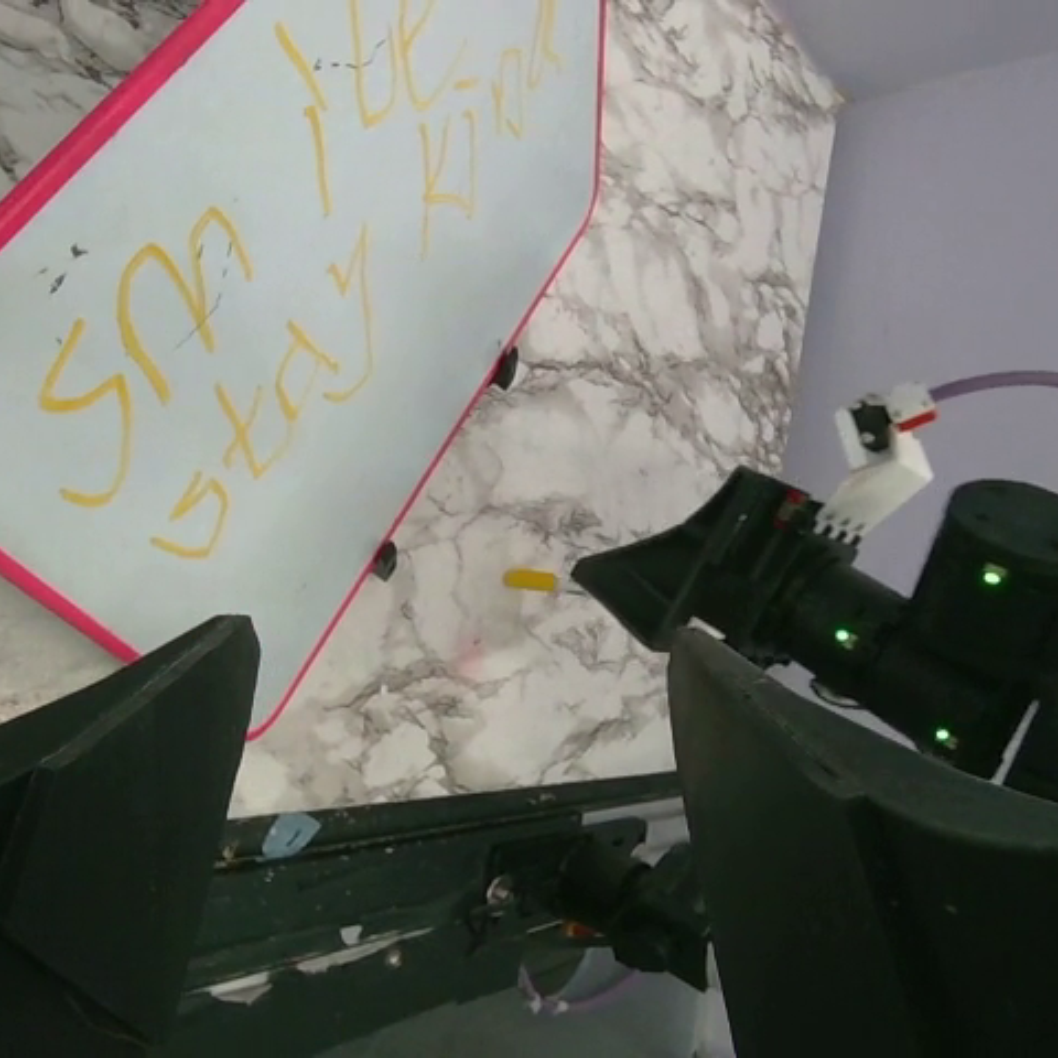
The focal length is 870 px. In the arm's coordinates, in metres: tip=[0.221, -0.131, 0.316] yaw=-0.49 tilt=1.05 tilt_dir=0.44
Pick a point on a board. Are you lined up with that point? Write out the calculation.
Board: at (181, 384)
Spot straight below the gripper: (67, 560)
Gap right in the picture ≈ 0.038 m
Gap up in the picture ≈ 0.056 m
Picture right, in the arm's axes = (cos(yaw), sin(yaw)) = (cos(-0.49), sin(-0.49)) = (0.882, -0.471)
Picture up, in the arm's axes = (-sin(yaw), cos(yaw)) = (0.471, 0.882)
Move = gap right * picture right + gap up * picture up = 0.038 * (0.882, -0.471) + 0.056 * (0.471, 0.882) = (0.060, 0.031) m
Goal = tip + move = (0.221, -0.131) + (0.060, 0.031) = (0.281, -0.100) m
Length of the move = sqrt(0.060^2 + 0.031^2) = 0.068 m
Lined up (within 0.02 m)? 0.068 >= 0.02, so no
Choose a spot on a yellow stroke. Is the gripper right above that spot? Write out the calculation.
Yellow stroke: at (113, 386)
Spot straight below the gripper: (67, 560)
Gap right in the picture ≈ 0.010 m
Gap up in the picture ≈ 0.053 m
Picture right, in the arm's axes = (cos(yaw), sin(yaw)) = (cos(-0.49), sin(-0.49)) = (0.882, -0.471)
Picture up, in the arm's axes = (-sin(yaw), cos(yaw)) = (0.471, 0.882)
Move = gap right * picture right + gap up * picture up = 0.010 * (0.882, -0.471) + 0.053 * (0.471, 0.882) = (0.034, 0.042) m
Goal = tip + move = (0.221, -0.131) + (0.034, 0.042) = (0.255, -0.089) m
Length of the move = sqrt(0.034^2 + 0.042^2) = 0.054 m
Lined up (within 0.02 m)? 0.054 >= 0.02, so no
